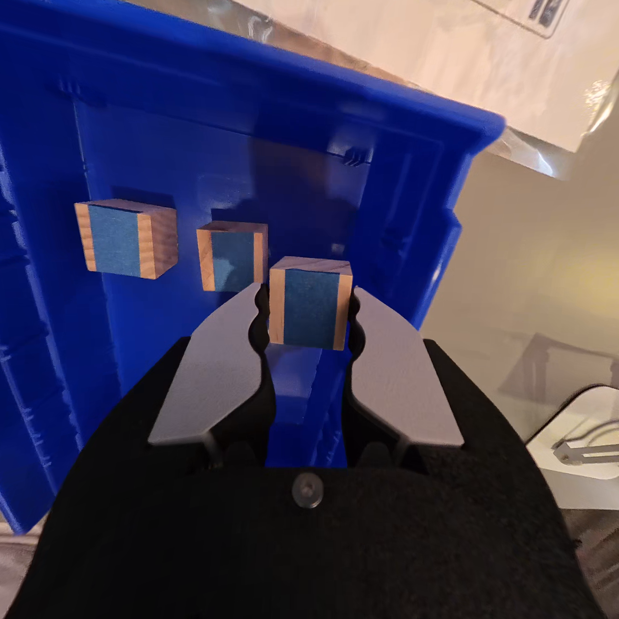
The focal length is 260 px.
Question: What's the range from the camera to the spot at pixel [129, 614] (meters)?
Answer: 0.036 meters

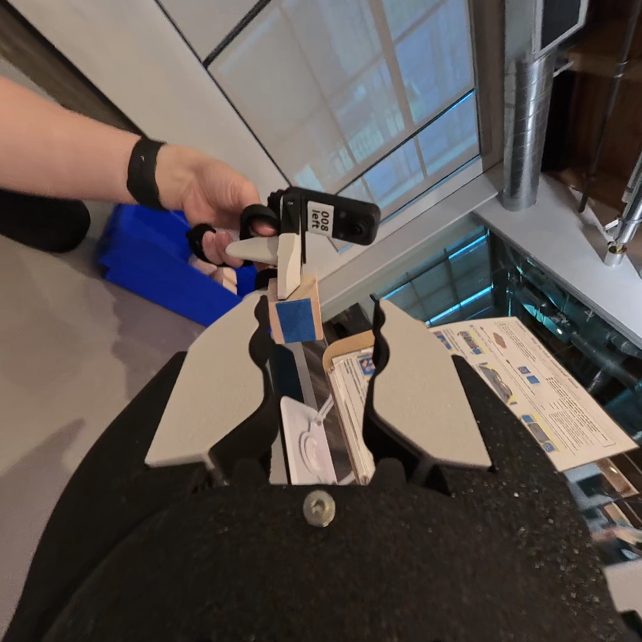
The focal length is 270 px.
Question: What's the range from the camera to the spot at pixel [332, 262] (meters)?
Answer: 3.761 meters

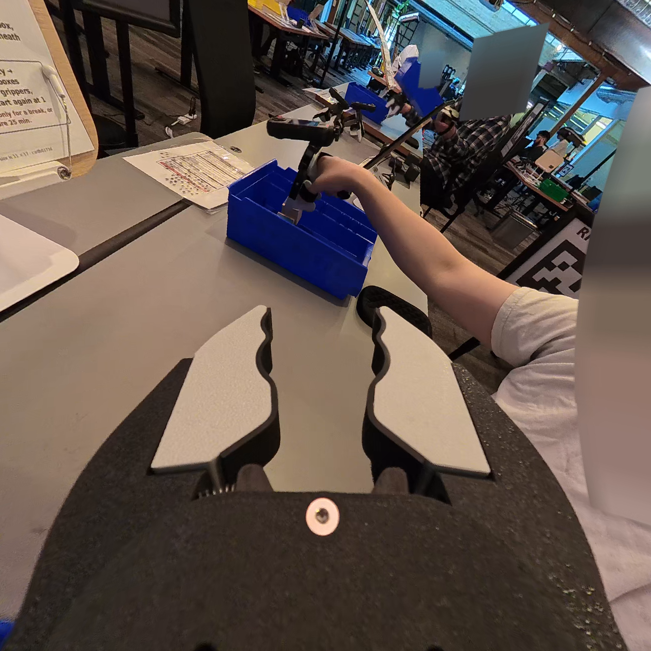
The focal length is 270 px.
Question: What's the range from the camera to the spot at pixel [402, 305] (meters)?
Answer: 0.618 meters

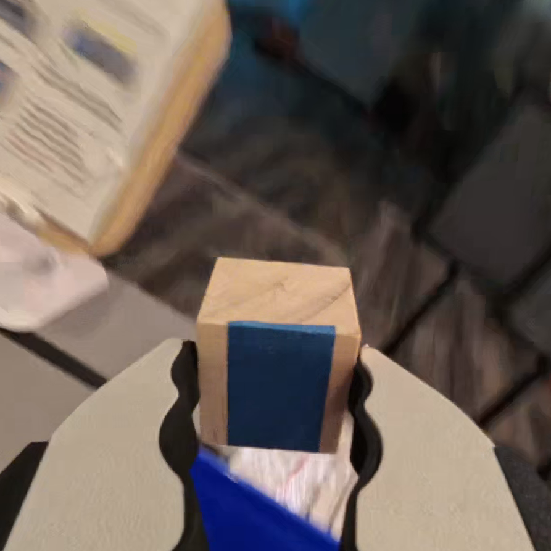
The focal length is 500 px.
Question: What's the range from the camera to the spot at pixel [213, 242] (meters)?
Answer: 2.381 meters

